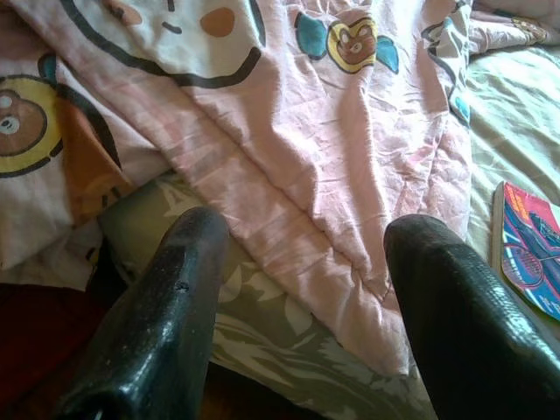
nearer to lens (pixel (237, 278) / pixel (199, 355)): pixel (199, 355)
pixel (206, 204) → pixel (237, 278) length (m): 0.070
nearer to lens (pixel (122, 302) / pixel (290, 374)): pixel (122, 302)
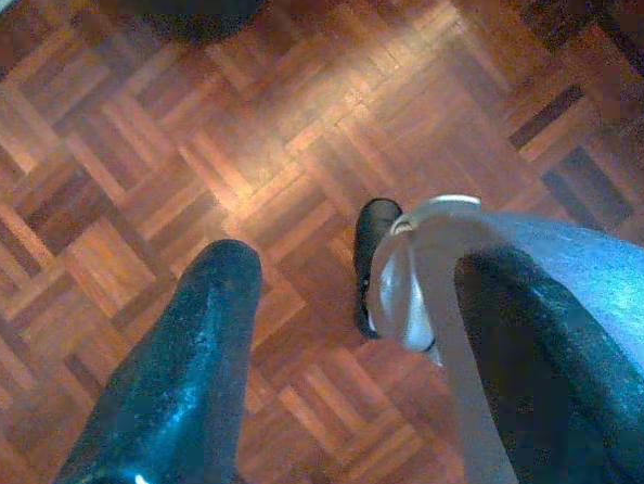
nearer to lens (pixel (150, 116) / pixel (197, 275)): pixel (197, 275)
pixel (150, 116) → pixel (197, 275) length (m): 0.657
